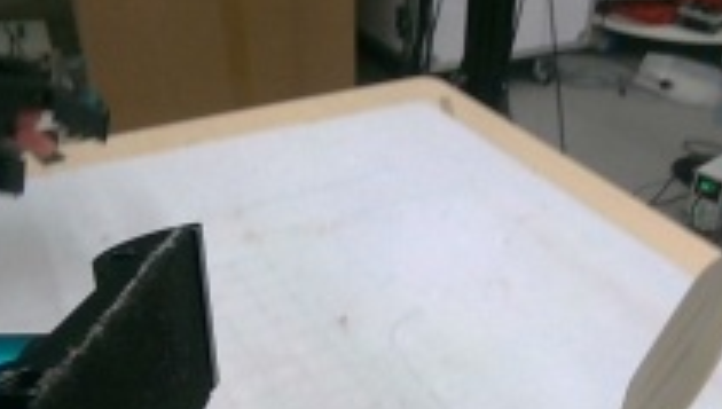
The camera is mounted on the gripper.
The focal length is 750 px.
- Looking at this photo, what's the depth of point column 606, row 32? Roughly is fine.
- Roughly 2.9 m.
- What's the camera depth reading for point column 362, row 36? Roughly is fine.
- Roughly 2.6 m.
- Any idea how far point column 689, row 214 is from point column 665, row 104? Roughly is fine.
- Roughly 0.8 m.
